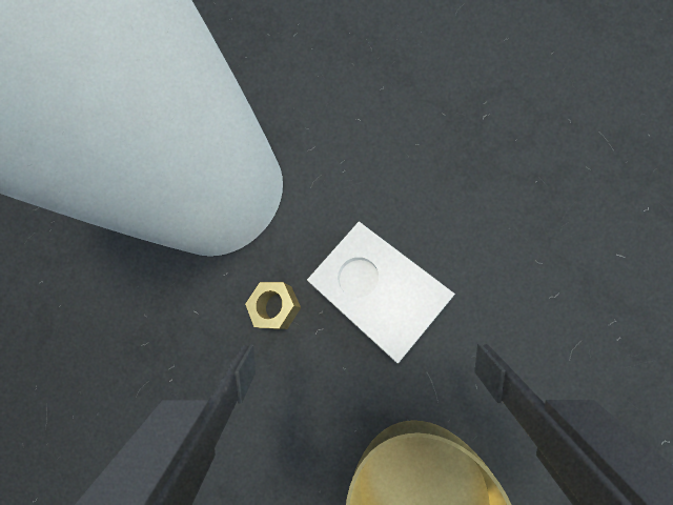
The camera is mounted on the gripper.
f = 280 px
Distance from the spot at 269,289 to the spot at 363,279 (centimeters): 6.9 cm
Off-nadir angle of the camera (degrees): 20°
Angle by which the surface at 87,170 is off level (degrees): 88°
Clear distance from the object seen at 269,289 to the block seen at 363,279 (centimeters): 1.8 cm
